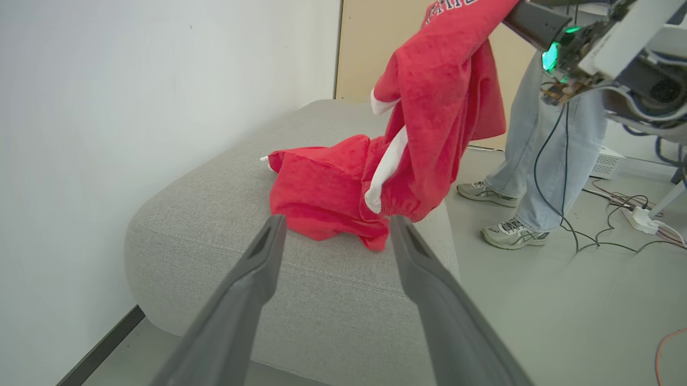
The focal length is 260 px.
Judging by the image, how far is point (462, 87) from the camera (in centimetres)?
18.6

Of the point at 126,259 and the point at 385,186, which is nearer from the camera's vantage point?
the point at 385,186

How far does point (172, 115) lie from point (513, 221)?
3.542 ft

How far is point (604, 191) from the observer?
1.393 meters

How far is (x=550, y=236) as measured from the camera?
0.997 m

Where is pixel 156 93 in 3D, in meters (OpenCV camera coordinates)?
(-0.367, -0.184, 0.503)

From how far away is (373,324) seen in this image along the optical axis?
0.333 metres

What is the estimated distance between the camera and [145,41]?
17.97 inches

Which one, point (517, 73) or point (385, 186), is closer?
point (385, 186)

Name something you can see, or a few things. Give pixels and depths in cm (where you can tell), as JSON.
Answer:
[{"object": "orange cable", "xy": [658, 355]}, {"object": "white power strip", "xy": [641, 218]}, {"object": "person", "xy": [521, 150], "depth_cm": 96.6}, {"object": "beige panel", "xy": [365, 49], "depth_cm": 151.9}]

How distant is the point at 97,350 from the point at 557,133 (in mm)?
1283

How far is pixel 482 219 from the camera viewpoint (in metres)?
1.052

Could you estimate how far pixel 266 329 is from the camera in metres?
0.370

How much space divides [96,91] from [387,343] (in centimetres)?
57.9

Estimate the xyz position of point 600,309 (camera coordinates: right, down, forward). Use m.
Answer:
(0.746, 0.358, 0.712)

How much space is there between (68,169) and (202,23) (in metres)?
0.404

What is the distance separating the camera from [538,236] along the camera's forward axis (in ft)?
2.990

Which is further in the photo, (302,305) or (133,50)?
(133,50)
